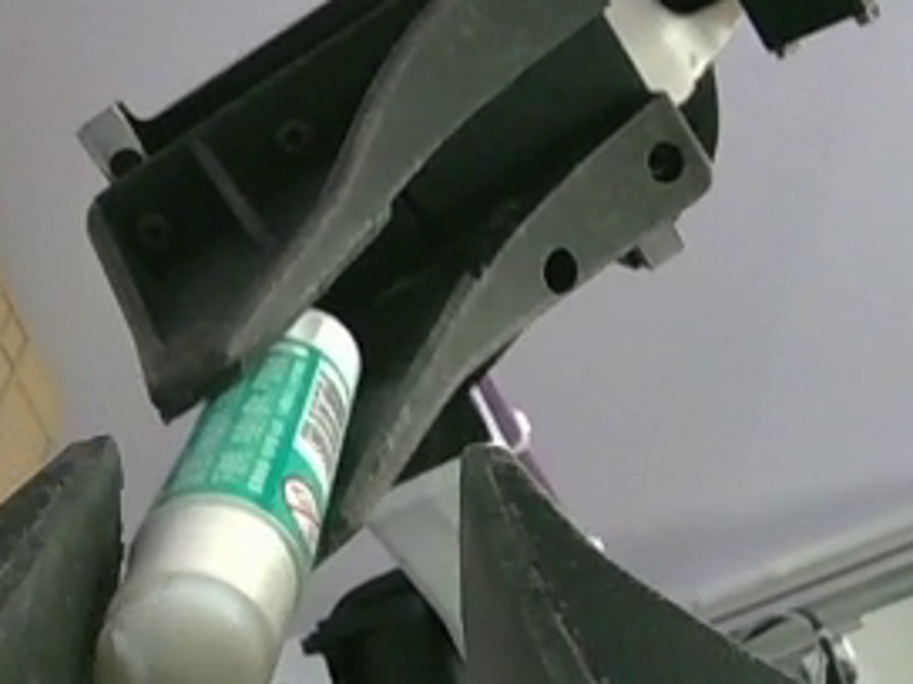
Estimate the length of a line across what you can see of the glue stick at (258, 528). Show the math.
Actual size ≈ 1.8 cm
Opposite edges: (162, 493), (316, 550)
Size in pixels = √((316 - 162)² + (550 - 493)²) = 164 px
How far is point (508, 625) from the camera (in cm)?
10.2
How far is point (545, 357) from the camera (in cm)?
84.1
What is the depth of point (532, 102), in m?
0.25
